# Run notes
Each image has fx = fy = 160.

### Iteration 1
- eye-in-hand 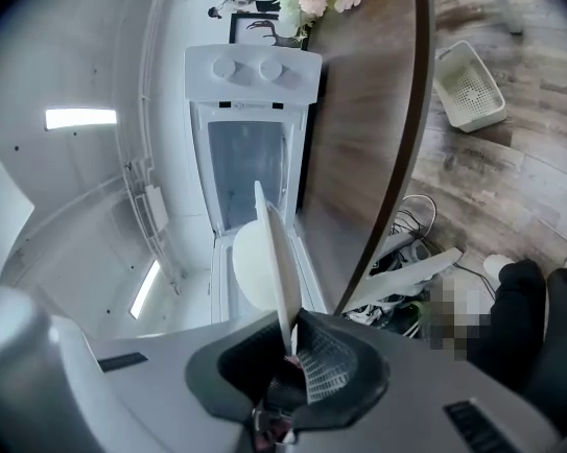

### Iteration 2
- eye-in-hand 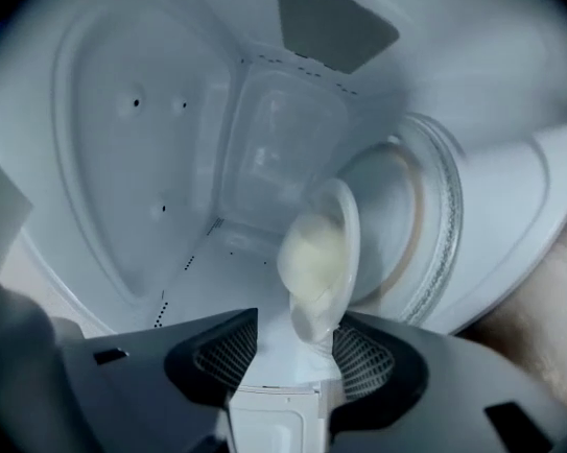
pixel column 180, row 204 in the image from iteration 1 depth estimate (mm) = 3463
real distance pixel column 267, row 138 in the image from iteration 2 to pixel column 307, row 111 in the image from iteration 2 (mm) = 76
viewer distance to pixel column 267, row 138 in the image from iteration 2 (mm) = 246
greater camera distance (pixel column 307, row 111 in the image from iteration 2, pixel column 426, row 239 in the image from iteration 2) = pixel column 307, row 111 in the image from iteration 2
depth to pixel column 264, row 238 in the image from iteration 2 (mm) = 331
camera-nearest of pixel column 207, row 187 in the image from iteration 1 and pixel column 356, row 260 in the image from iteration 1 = pixel column 356, row 260 in the image from iteration 1
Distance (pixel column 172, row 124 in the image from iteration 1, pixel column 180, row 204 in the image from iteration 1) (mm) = 1756
